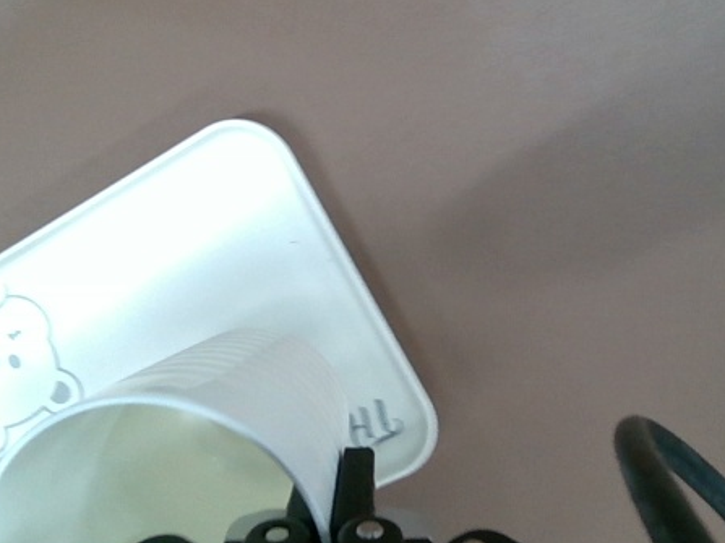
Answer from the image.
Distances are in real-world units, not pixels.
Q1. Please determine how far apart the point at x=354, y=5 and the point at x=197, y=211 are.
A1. 14.0 cm.

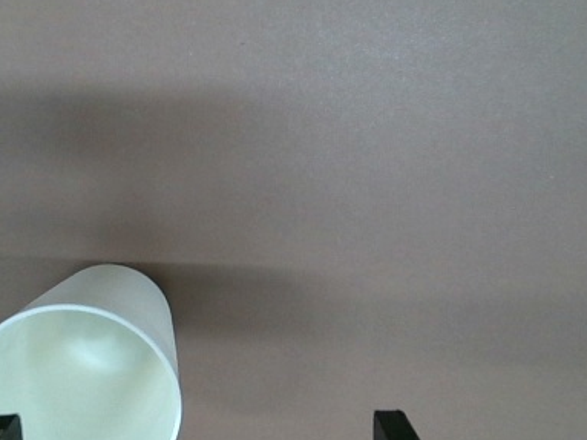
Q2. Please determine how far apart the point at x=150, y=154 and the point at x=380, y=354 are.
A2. 14.3 cm.

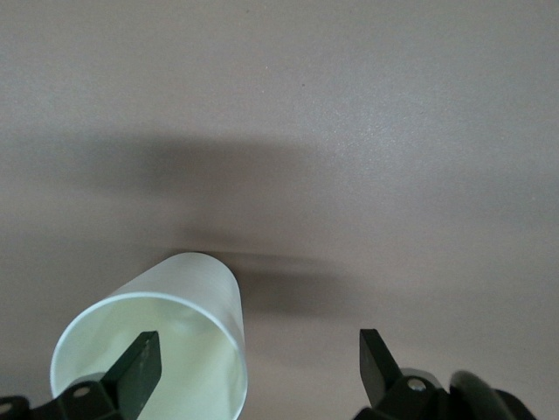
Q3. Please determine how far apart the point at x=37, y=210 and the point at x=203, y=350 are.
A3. 12.9 cm.

